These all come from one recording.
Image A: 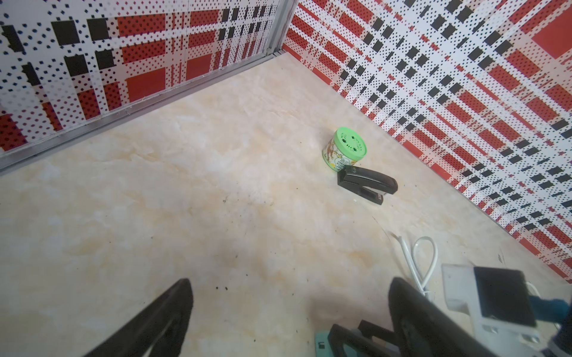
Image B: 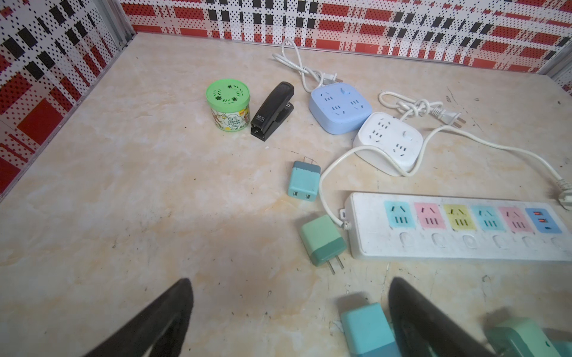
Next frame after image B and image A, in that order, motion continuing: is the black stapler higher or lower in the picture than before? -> lower
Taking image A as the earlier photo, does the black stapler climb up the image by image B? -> yes
